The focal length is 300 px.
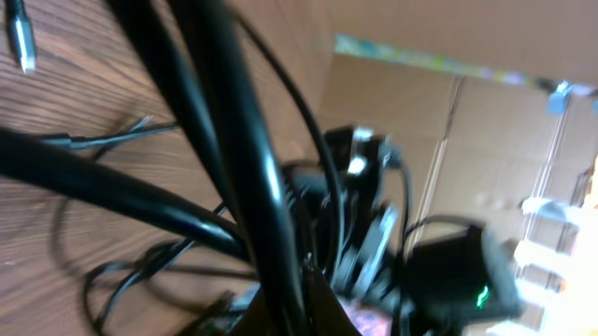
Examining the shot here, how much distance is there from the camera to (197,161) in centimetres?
41.0

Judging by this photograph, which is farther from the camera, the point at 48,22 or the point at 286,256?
the point at 48,22

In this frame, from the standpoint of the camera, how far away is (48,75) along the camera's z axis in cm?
20.3

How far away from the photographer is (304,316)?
0.215 ft

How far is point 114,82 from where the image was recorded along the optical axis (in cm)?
25.3

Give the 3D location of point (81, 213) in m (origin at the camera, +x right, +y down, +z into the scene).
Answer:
(-0.187, 0.039, 0.258)

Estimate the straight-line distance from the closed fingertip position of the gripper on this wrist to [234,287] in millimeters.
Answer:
683

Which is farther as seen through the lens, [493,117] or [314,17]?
[493,117]

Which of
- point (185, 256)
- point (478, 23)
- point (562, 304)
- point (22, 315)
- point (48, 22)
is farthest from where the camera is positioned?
point (562, 304)

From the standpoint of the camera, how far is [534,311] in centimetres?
91.3

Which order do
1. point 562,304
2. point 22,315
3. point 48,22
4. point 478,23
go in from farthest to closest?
point 562,304
point 478,23
point 22,315
point 48,22

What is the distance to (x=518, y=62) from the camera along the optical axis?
83.7cm

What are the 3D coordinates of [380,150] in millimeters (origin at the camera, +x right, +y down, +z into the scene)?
(70, -15, 262)

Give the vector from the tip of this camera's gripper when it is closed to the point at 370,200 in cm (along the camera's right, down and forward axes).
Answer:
(5.6, -0.9, 14.3)

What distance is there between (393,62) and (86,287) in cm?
101.0

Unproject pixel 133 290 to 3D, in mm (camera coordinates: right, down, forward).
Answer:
(-196, 144, 353)

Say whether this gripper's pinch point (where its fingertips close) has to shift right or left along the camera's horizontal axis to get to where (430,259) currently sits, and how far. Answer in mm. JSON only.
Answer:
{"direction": "right", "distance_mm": 106}

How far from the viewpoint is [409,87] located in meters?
1.000

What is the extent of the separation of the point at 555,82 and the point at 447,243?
960mm

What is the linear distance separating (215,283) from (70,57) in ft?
1.593

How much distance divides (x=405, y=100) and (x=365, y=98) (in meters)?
0.128

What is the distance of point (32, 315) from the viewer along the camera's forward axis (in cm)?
24.1

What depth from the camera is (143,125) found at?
0.978 ft

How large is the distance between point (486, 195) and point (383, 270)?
866mm

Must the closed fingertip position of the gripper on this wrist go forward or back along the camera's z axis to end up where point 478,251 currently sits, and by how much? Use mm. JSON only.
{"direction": "forward", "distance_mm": 126}

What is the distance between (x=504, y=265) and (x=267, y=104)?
46.8 cm
